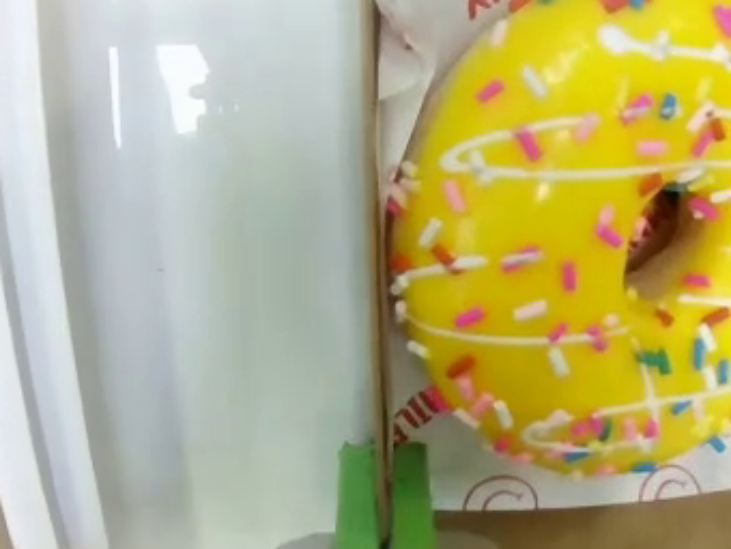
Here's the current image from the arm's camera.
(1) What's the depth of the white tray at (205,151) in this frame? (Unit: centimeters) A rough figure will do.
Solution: Approximately 13 centimeters
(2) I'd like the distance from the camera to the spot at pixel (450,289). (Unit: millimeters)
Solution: Approximately 120 millimeters
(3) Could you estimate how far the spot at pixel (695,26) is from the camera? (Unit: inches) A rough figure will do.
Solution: Approximately 4 inches
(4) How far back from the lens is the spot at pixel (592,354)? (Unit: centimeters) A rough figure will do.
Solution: Approximately 12 centimeters
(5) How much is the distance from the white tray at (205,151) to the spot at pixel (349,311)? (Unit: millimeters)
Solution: Approximately 41 millimeters
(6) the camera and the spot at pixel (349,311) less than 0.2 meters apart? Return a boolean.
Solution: True
